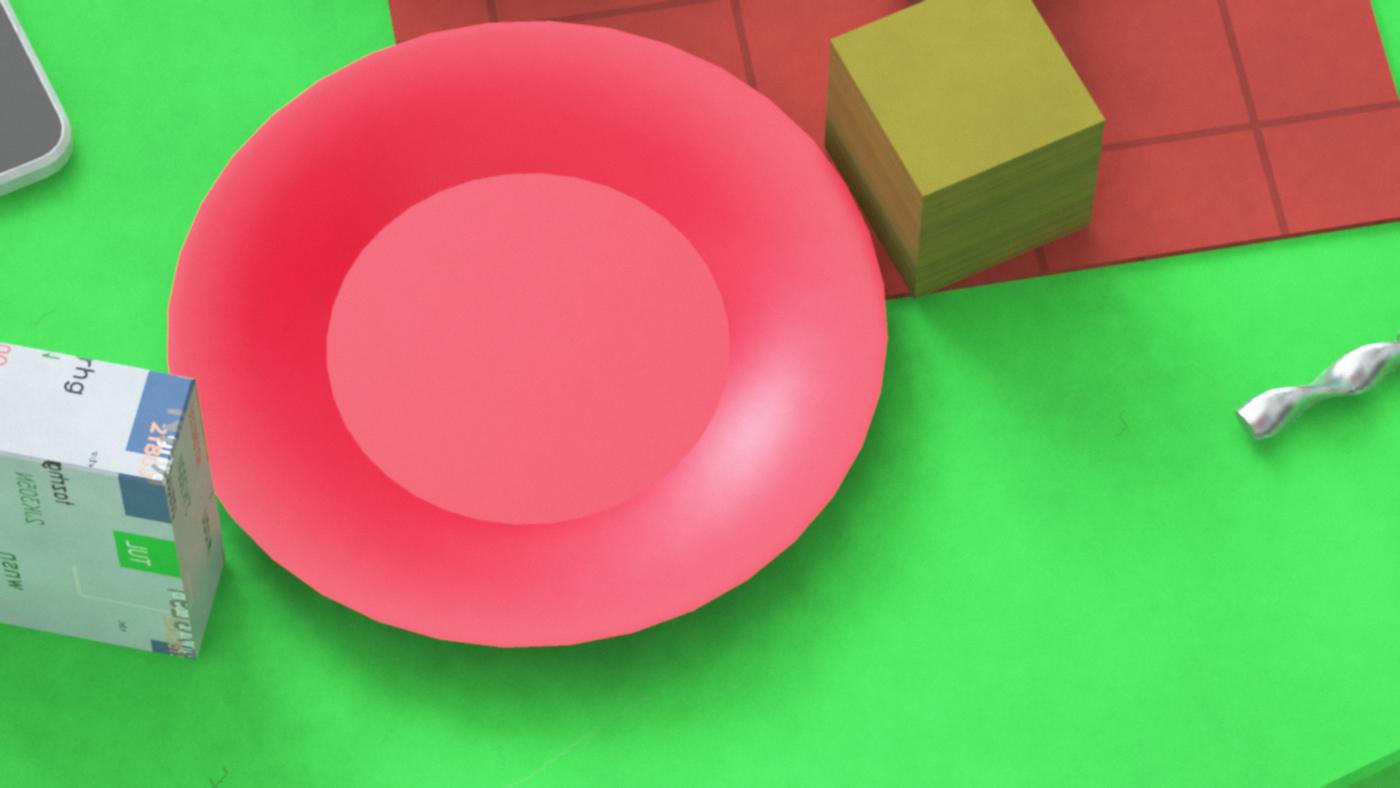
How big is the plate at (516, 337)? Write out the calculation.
Actual size ≈ 16.4 cm
Edges: (209, 454), (856, 208)
Apparent size = sqrt((856 - 209)^2 + (454 - 208)^2) = 692 px
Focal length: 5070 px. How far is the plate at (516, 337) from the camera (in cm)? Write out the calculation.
Depth = focal length * actual size / apparent size = 5070 * 16.4 / 692 = 120.2 cm
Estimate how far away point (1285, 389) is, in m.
1.190
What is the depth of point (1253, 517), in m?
1.184
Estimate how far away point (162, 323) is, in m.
1.207
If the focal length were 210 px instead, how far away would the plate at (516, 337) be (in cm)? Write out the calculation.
Depth = focal length * actual size / apparent size = 210 * 16.4 / 692 = 5.0 cm
